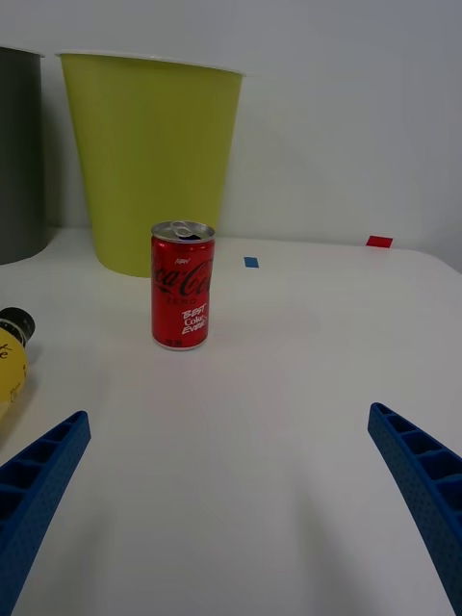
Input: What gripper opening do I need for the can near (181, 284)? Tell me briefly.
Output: Edge to edge, the can near (181, 284) spans 4.9 cm.
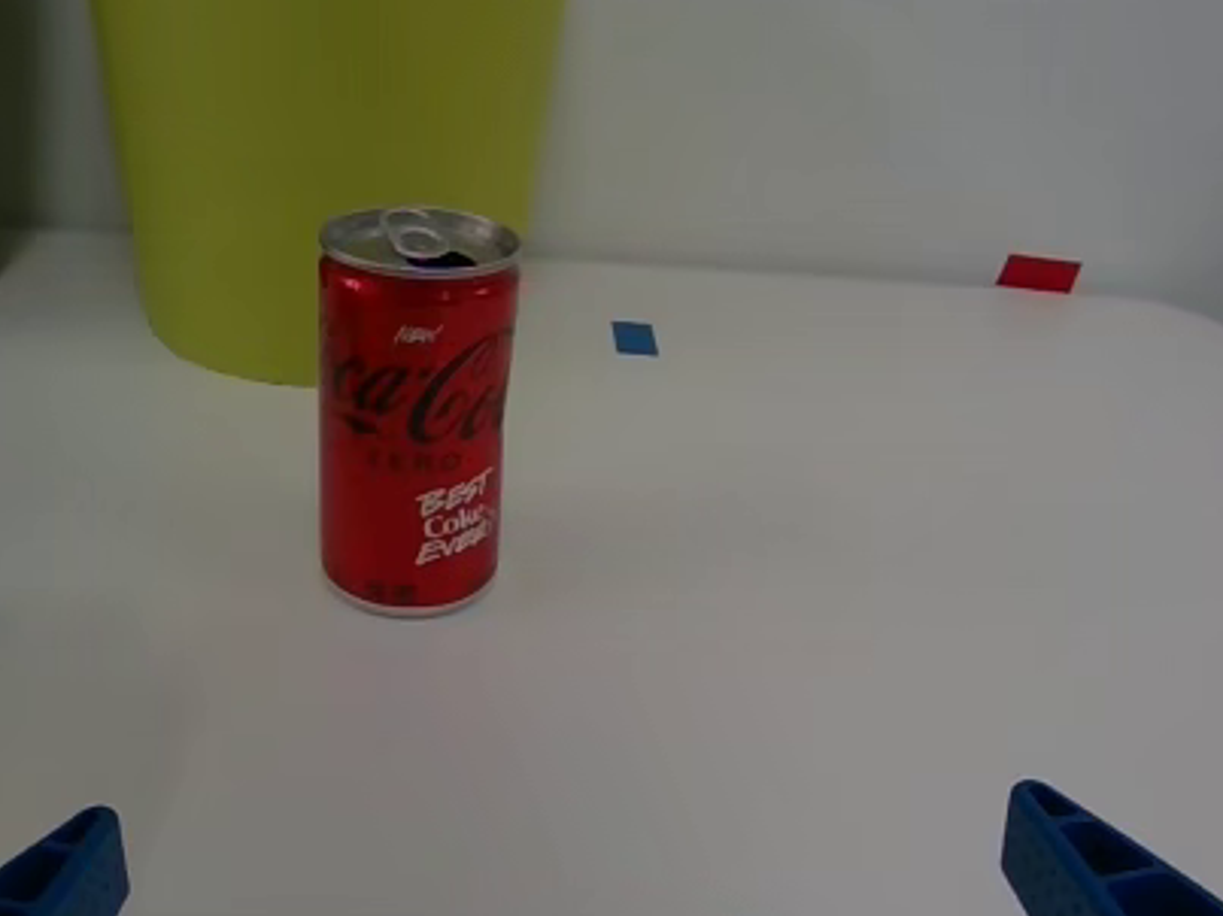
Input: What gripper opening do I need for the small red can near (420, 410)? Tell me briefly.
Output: Edge to edge, the small red can near (420, 410) spans 4.9 cm.
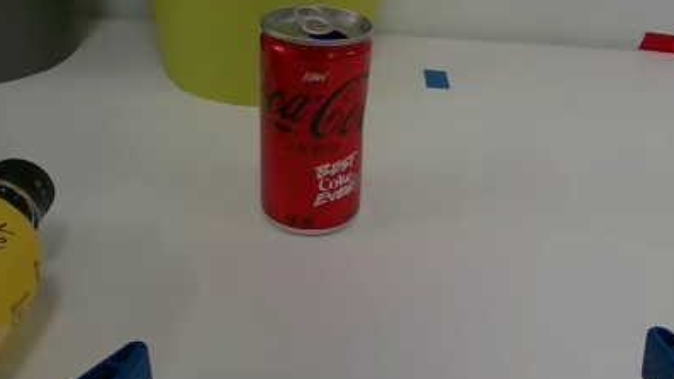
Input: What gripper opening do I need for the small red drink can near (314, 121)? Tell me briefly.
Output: Edge to edge, the small red drink can near (314, 121) spans 4.9 cm.
